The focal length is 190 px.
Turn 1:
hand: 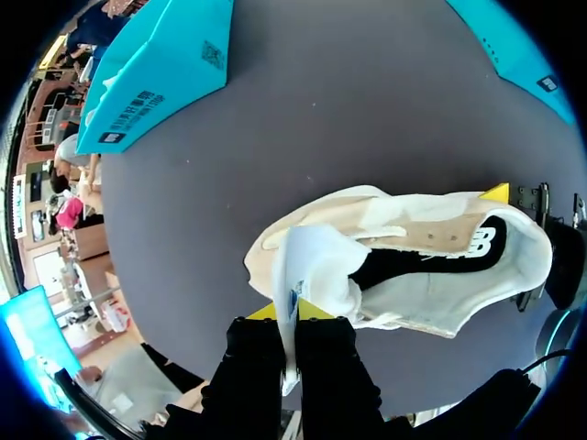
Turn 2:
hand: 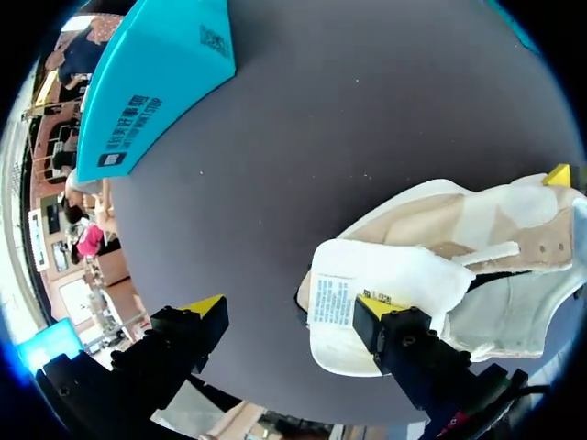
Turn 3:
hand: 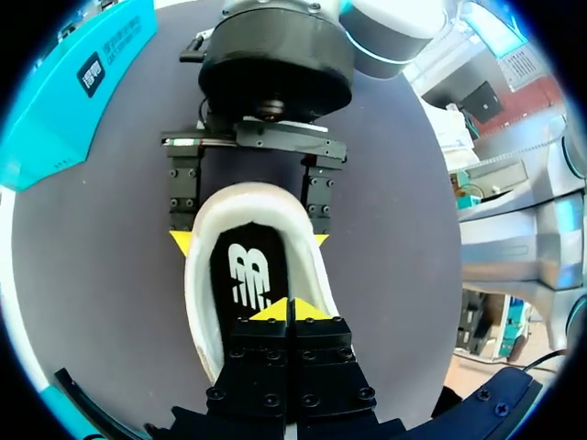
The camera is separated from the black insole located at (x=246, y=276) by 0.14 m.
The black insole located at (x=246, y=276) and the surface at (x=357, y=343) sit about 0.17 m from each other.
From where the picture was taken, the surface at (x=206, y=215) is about 0.07 m away.
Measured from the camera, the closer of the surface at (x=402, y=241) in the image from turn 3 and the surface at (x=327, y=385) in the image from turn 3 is the surface at (x=327, y=385) in the image from turn 3.
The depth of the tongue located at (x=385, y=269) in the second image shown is 0.09 m.
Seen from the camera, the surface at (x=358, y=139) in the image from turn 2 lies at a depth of 0.14 m.
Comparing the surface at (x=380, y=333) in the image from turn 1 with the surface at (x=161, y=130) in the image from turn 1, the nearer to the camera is the surface at (x=380, y=333) in the image from turn 1.
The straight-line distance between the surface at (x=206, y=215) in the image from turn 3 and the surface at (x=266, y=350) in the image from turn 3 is 0.06 m.
